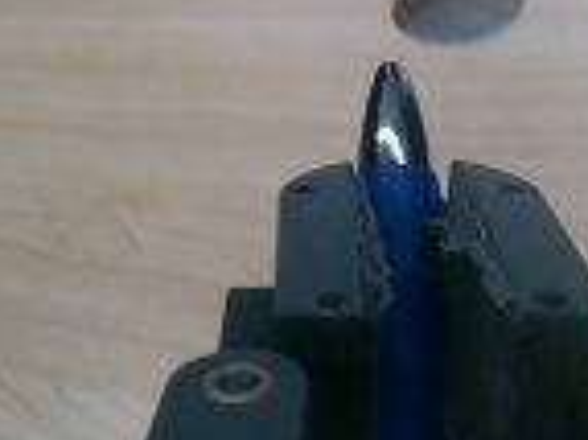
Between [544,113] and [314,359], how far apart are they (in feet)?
0.74

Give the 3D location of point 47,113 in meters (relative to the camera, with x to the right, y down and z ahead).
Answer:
(-0.093, -0.041, 0.342)

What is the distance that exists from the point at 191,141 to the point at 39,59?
0.10 m

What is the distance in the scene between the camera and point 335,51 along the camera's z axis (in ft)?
1.08

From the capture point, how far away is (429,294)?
0.10 meters

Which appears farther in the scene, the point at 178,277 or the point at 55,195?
the point at 55,195

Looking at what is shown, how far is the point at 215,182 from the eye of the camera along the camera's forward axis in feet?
0.97

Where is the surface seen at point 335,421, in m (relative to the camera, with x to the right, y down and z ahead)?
(0.004, 0.018, 0.080)

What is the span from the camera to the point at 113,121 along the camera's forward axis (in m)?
0.33

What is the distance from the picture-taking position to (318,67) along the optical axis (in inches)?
12.81

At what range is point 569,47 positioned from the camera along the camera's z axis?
30.2 cm

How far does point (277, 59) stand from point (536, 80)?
9.6cm

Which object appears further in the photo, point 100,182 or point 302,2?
point 302,2

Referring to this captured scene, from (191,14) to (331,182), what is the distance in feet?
0.92

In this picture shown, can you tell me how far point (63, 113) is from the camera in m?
0.34

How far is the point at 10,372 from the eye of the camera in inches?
10.25

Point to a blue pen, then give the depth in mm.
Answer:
(405, 207), 108 mm

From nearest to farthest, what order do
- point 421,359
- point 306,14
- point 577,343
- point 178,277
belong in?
1. point 577,343
2. point 421,359
3. point 178,277
4. point 306,14
